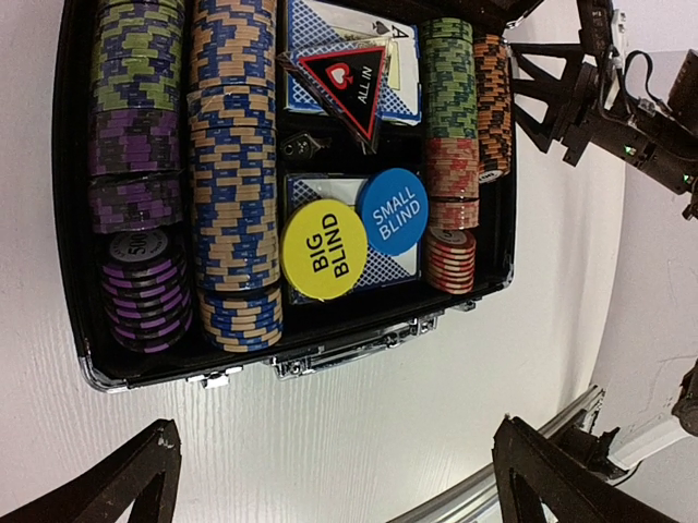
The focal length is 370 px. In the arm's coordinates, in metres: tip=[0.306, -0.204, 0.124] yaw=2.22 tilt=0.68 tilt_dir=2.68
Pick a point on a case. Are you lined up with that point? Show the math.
Case: at (345, 329)
Where the gripper would land, going straight down: (235, 353)
Error right in the picture ≈ 0.062 m
Error up in the picture ≈ -0.002 m
Picture right, in the arm's axes = (cos(yaw), sin(yaw)) = (cos(2.22), sin(2.22)) = (-0.605, 0.797)
Picture up, in the arm's axes = (-sin(yaw), cos(yaw)) = (-0.797, -0.605)
Move = error right · picture right + error up · picture up = 0.062 · (-0.605, 0.797) + (-0.002) · (-0.797, -0.605) = (-0.036, 0.051) m
New position = tip + move = (0.306, -0.204) + (-0.036, 0.051) = (0.270, -0.153) m
Length of the move = √((-0.036)² + 0.051²) = 0.062 m
Lined up (within 0.02 m)? 0.062 ≥ 0.02, so no
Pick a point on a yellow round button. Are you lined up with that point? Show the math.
Yellow round button: at (325, 244)
Where the gripper would land, going straight down: (235, 353)
Error right in the picture ≈ 0.052 m
Error up in the picture ≈ 0.044 m
Picture right, in the arm's axes = (cos(yaw), sin(yaw)) = (cos(2.22), sin(2.22)) = (-0.605, 0.797)
Picture up, in the arm's axes = (-sin(yaw), cos(yaw)) = (-0.797, -0.605)
Move = error right · picture right + error up · picture up = 0.052 · (-0.605, 0.797) + 0.044 · (-0.797, -0.605) = (-0.067, 0.015) m
New position = tip + move = (0.306, -0.204) + (-0.067, 0.015) = (0.239, -0.189) m
Length of the move = √((-0.067)² + 0.015²) = 0.069 m
Lined up (within 0.02 m)? 0.069 ≥ 0.02, so no
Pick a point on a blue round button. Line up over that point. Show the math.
Blue round button: at (394, 202)
Where the gripper would land, going straight down: (235, 353)
Error right in the picture ≈ 0.098 m
Error up in the picture ≈ 0.064 m
Picture right, in the arm's axes = (cos(yaw), sin(yaw)) = (cos(2.22), sin(2.22)) = (-0.605, 0.797)
Picture up, in the arm's axes = (-sin(yaw), cos(yaw)) = (-0.797, -0.605)
Move = error right · picture right + error up · picture up = 0.098 · (-0.605, 0.797) + 0.064 · (-0.797, -0.605) = (-0.110, 0.039) m
New position = tip + move = (0.306, -0.204) + (-0.110, 0.039) = (0.196, -0.165) m
Length of the move = √((-0.110)² + 0.039²) = 0.117 m
Lined up to begin with (within 0.02 m)? 0.117 ≥ 0.02, so no
